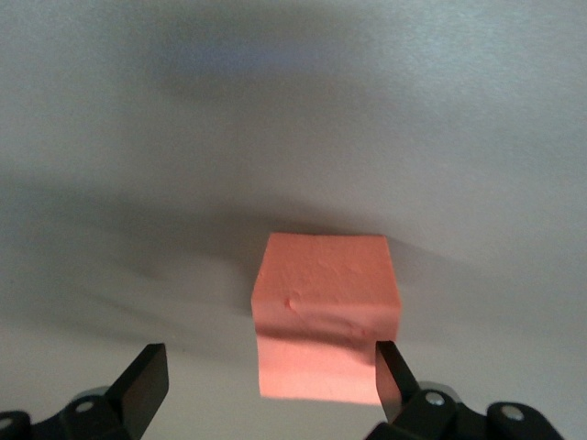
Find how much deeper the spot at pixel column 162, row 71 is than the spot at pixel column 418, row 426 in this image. Approximately 0.072 m.
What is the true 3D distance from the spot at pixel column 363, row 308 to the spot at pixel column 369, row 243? Approximately 0.048 m.
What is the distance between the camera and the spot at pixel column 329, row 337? Approximately 0.155 m.
